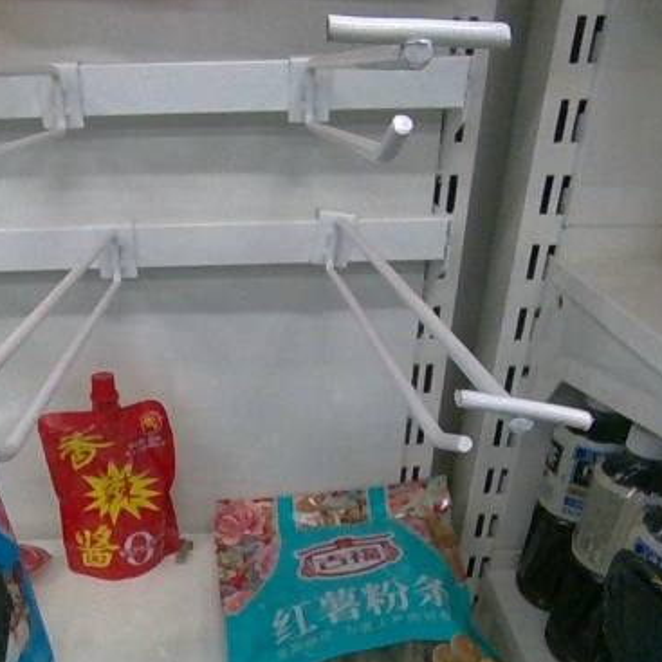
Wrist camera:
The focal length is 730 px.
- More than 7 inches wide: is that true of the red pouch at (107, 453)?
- No
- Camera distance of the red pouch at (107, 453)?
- 21.5 inches
